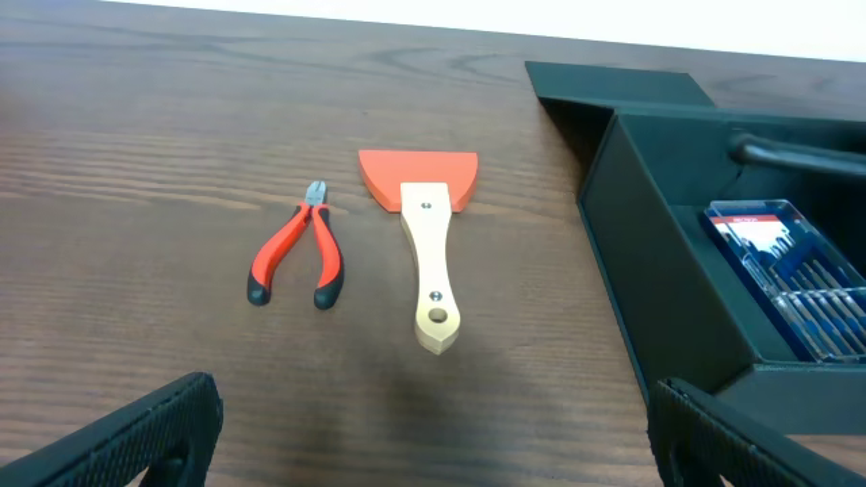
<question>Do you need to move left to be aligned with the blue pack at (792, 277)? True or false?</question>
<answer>false</answer>
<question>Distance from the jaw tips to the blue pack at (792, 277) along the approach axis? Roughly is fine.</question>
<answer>roughly 18 cm</answer>
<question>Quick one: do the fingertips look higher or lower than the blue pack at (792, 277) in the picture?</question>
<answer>lower</answer>
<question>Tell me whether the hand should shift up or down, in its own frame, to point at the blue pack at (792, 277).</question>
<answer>down</answer>
